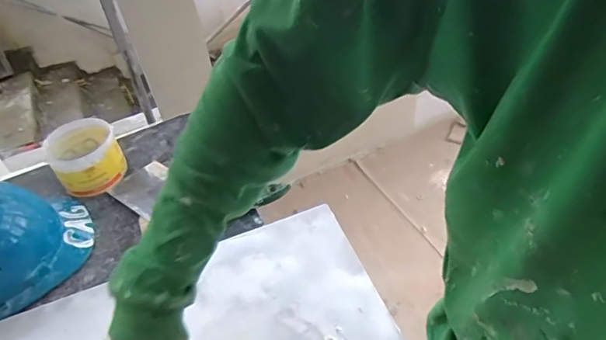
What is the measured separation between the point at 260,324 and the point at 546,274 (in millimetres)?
407

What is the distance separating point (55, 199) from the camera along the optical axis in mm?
812

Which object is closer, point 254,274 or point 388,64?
point 388,64

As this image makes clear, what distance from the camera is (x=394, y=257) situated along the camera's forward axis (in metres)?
1.580

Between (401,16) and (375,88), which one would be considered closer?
(401,16)

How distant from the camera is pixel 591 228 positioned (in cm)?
24.3

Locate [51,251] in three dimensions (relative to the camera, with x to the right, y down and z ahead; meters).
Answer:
(-0.368, 0.119, 0.694)

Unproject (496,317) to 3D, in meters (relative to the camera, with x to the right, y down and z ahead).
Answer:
(0.137, 0.105, 0.337)

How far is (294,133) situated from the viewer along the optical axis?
417mm

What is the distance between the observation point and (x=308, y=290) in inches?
25.11

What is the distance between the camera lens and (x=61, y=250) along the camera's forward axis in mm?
711

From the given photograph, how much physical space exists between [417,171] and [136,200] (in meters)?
1.269

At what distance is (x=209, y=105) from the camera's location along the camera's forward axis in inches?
15.94

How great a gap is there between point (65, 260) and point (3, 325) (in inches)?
4.42

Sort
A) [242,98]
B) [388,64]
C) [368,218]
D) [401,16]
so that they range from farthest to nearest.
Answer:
[368,218]
[242,98]
[388,64]
[401,16]

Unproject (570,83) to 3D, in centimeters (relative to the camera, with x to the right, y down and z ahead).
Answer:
(12.7, -4.1, 22.5)

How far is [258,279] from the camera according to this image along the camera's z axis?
0.654 m

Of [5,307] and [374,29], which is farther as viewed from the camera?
[5,307]

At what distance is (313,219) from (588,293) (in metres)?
0.478

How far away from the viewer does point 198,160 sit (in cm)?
39.5

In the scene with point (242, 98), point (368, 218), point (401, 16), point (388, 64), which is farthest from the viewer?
point (368, 218)

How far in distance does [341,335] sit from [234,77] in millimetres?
353

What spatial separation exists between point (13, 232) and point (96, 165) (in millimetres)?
157
